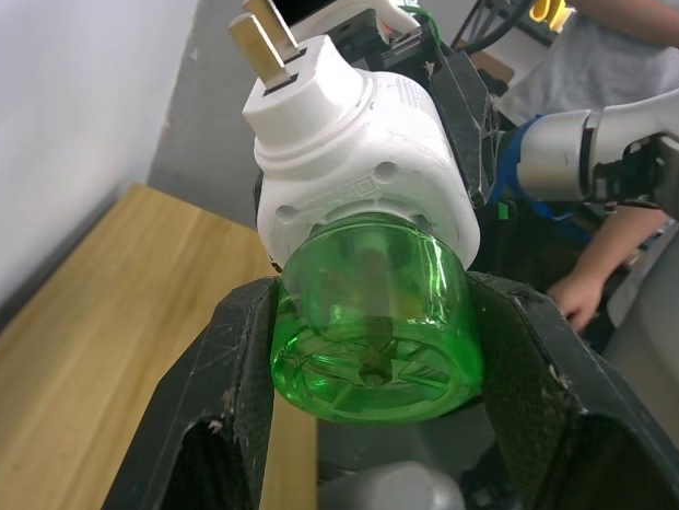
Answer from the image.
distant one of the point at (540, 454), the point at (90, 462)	point at (90, 462)
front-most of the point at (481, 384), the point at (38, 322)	point at (481, 384)
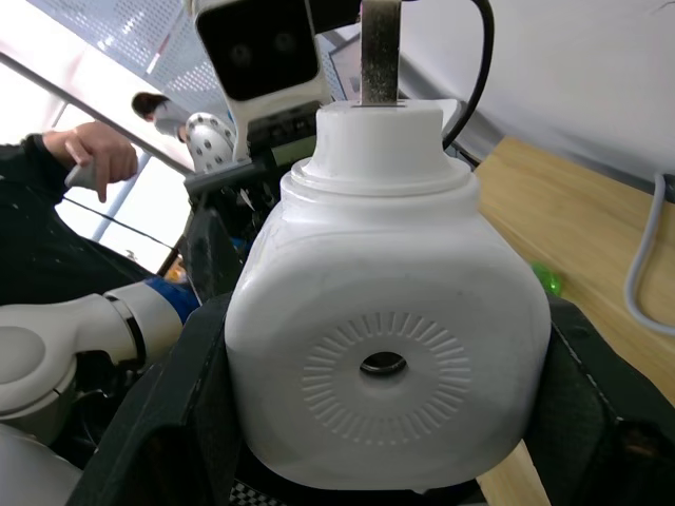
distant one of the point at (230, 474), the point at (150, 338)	point at (150, 338)
